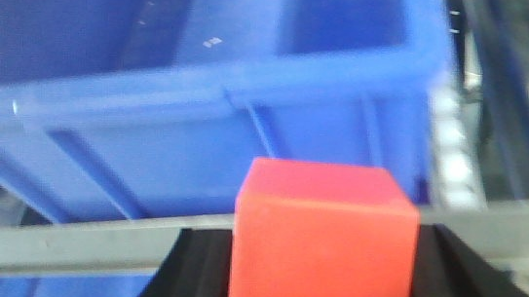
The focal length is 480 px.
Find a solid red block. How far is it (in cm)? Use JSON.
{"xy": [321, 267], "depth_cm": 8.7}
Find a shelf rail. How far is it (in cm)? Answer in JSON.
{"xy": [98, 243], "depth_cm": 41.7}
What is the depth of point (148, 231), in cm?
39.7
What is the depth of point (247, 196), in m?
0.08
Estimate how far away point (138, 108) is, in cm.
27.1
